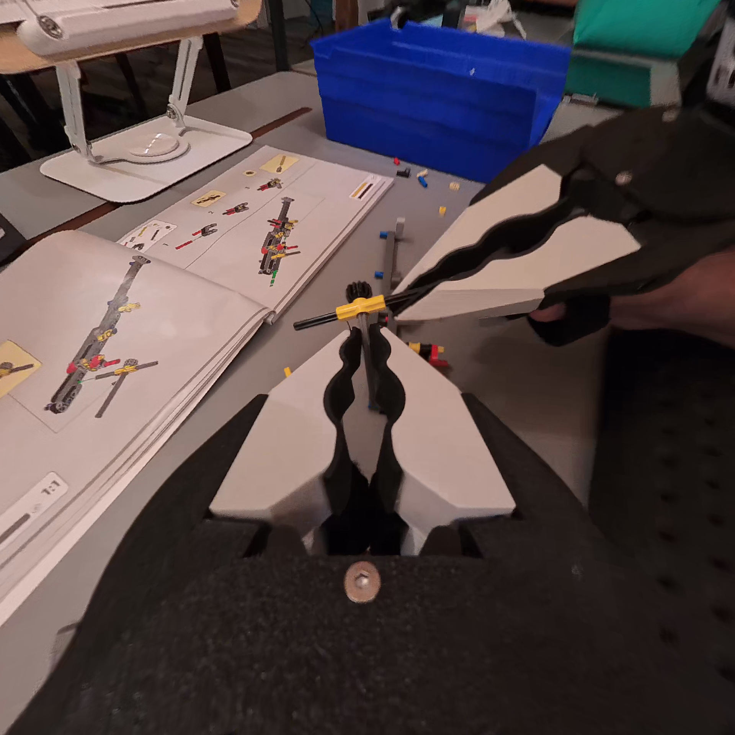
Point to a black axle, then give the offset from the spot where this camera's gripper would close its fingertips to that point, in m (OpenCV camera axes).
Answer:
(318,320), offset (-0.025, -0.010, 0.004)

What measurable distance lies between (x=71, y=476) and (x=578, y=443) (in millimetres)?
315

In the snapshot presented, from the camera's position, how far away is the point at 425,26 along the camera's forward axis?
0.465m

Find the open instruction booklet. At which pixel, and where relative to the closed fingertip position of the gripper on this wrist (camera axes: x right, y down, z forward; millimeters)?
[159,318], offset (-160, -23, 84)

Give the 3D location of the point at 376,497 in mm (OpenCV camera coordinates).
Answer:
(5, 76, 181)

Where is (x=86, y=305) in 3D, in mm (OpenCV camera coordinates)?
(-216, -48, 237)

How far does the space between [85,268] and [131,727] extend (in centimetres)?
31.2

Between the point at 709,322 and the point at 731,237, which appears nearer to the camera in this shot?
the point at 731,237

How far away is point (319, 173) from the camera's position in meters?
0.395

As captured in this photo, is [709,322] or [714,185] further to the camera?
[709,322]

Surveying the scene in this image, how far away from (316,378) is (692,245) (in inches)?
5.99

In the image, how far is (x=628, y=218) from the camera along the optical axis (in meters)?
0.130

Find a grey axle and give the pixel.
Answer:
[368, 358]

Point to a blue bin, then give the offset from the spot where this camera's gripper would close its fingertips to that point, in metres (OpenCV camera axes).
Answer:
(429,99), offset (0.072, -0.296, 0.205)

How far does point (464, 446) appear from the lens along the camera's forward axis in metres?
0.079

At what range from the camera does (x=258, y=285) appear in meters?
0.273

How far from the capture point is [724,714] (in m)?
0.121

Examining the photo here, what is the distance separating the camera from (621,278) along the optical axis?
0.397 feet

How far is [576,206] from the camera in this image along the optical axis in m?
0.159

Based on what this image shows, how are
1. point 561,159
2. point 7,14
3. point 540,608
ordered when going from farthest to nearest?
1. point 7,14
2. point 561,159
3. point 540,608

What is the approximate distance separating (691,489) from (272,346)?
27.6 cm

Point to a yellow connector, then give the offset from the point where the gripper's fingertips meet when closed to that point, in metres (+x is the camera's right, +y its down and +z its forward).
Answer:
[360, 308], offset (-0.004, -0.014, -0.005)
